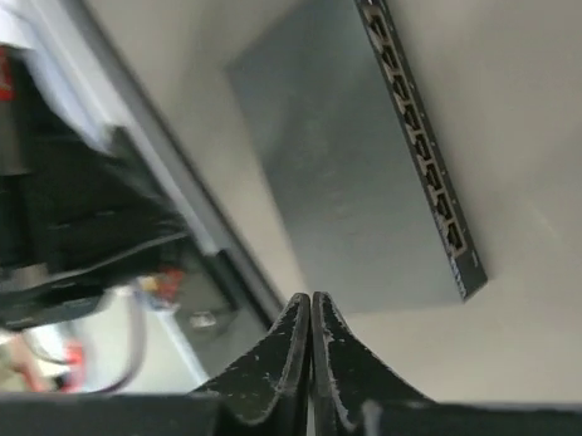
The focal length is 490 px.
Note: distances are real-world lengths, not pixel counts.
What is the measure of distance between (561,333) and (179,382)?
39.1 cm

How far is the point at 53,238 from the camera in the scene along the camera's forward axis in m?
0.226

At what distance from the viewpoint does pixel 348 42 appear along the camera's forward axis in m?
0.221

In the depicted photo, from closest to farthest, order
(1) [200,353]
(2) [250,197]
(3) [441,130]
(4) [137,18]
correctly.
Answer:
(3) [441,130]
(2) [250,197]
(4) [137,18]
(1) [200,353]

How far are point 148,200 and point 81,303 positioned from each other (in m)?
0.135

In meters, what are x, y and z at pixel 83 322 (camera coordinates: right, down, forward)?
(-0.266, 0.135, 0.645)

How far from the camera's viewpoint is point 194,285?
41.0cm

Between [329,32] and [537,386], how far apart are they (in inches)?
7.63

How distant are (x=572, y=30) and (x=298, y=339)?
6.26 inches

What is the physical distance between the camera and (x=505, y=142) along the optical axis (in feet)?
0.676

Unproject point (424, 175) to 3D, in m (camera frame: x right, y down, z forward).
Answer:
(0.060, -0.019, 0.217)

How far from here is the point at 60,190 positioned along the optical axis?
0.227 meters

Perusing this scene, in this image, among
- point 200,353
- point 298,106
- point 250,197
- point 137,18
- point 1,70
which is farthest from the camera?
point 200,353

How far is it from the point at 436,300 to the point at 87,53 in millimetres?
373

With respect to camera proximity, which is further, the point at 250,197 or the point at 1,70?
the point at 250,197

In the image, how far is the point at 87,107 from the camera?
470 mm

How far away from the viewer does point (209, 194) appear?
0.374 meters

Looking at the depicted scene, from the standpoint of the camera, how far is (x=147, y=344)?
0.529 metres

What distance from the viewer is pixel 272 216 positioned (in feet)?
1.078

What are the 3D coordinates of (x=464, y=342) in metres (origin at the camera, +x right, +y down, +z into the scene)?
(0.090, 0.065, 0.248)

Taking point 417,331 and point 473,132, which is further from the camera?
point 417,331

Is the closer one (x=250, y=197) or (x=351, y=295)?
(x=351, y=295)

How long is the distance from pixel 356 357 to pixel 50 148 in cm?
18.1
